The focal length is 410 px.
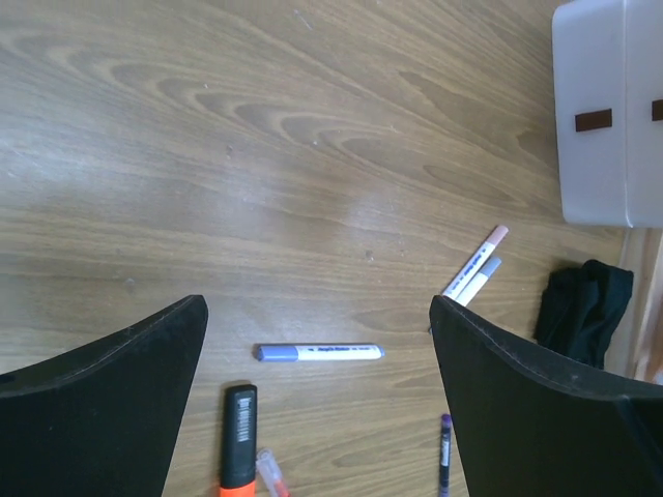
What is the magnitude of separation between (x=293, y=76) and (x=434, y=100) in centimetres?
15.2

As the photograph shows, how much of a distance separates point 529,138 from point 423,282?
0.232m

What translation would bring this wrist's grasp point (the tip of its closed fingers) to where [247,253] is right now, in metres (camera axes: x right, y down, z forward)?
(-0.058, -0.019, 0.150)

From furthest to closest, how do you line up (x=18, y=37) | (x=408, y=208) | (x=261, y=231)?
1. (x=408, y=208)
2. (x=261, y=231)
3. (x=18, y=37)

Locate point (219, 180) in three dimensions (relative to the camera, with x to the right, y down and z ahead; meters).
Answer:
(-0.080, -0.051, 0.281)

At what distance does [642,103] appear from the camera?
0.431 metres

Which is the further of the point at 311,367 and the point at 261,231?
the point at 311,367

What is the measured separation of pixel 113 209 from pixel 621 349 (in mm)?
711

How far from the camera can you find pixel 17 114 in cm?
21.7

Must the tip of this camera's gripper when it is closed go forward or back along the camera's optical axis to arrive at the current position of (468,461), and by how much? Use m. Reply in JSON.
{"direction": "back", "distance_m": 0.039}

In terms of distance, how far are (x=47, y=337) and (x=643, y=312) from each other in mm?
752

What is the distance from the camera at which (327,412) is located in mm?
359

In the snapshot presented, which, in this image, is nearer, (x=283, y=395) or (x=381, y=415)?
(x=283, y=395)

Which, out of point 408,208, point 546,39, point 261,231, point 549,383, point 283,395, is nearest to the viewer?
point 549,383

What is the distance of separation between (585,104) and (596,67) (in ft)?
0.128

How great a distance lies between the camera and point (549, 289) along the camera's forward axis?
536 mm

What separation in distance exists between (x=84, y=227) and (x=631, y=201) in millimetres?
553

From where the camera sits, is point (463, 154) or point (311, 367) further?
point (463, 154)

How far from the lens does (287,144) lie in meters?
0.307

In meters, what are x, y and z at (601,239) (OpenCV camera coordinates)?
(0.408, -0.021, 0.614)

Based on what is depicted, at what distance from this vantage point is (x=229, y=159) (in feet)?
0.930

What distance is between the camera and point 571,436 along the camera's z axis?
0.205 ft

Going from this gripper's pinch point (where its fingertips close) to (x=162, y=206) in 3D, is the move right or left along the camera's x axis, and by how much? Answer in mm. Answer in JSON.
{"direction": "left", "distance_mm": 105}

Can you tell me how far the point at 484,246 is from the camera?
1.467ft

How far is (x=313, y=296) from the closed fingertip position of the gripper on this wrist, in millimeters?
188

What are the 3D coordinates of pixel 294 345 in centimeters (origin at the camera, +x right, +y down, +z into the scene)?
(-3.2, 7.5, 33.0)

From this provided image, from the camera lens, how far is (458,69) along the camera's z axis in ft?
1.310
